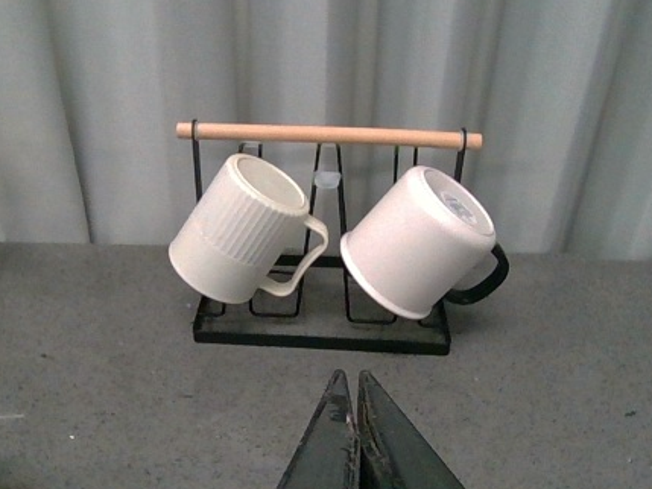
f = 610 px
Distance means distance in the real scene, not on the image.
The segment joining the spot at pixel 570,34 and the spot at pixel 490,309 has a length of 26.6 centimetres.
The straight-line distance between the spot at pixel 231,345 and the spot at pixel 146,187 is 21.5 centimetres.
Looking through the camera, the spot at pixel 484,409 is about 47.5 centimetres away.
